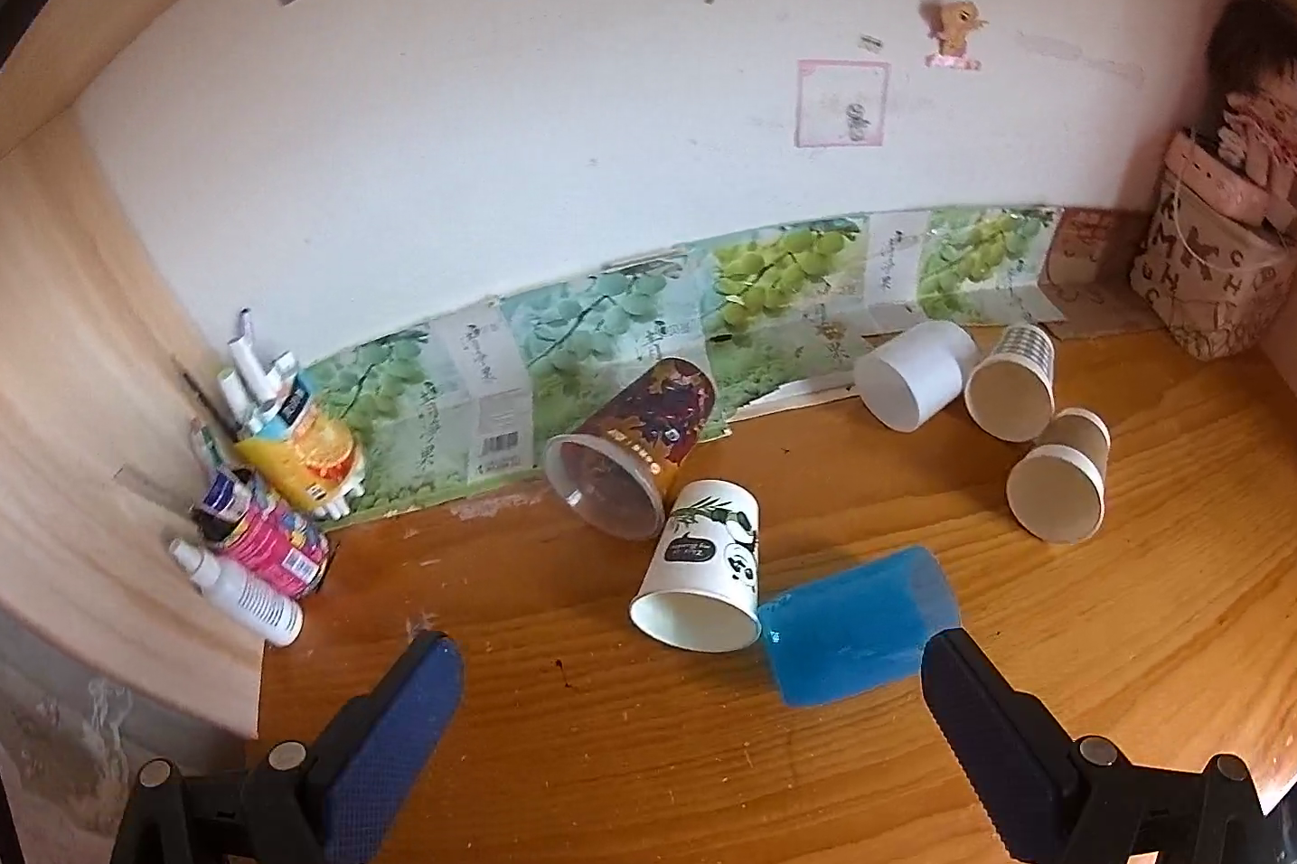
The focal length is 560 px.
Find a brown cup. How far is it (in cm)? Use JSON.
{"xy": [649, 448], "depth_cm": 33.8}
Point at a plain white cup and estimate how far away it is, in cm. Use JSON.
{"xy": [910, 375], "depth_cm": 36.5}
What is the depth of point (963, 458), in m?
0.39
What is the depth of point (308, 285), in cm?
34.6
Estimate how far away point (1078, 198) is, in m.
0.40
